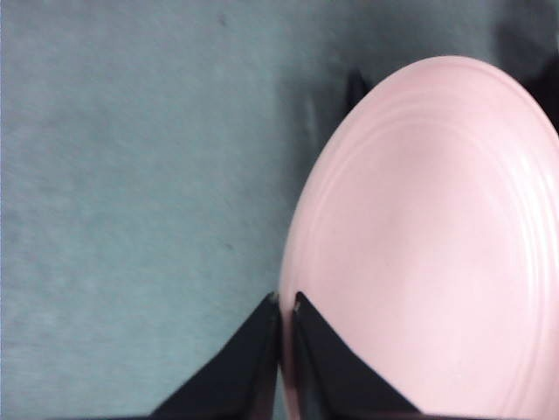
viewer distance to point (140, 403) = 15.0 inches.
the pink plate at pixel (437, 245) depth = 6.1 inches.
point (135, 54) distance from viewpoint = 17.4 inches.
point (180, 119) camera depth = 16.7 inches.
